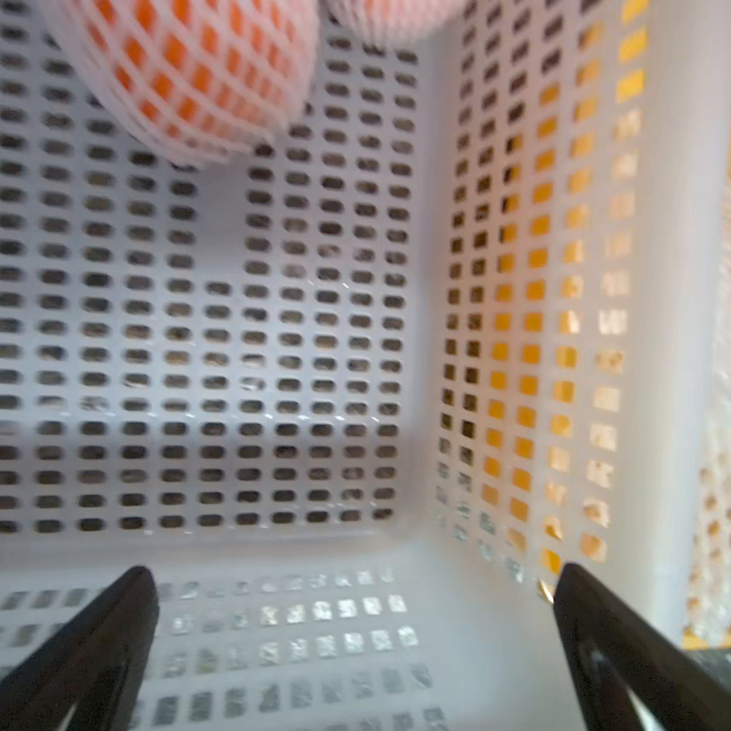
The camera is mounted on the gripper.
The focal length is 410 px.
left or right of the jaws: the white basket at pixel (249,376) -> Left
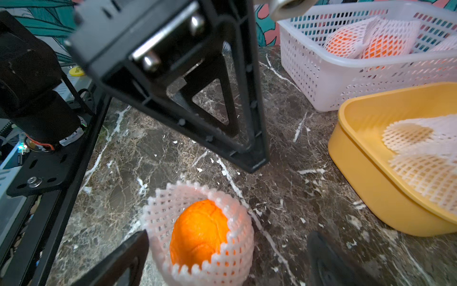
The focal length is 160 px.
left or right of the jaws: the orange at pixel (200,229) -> Left
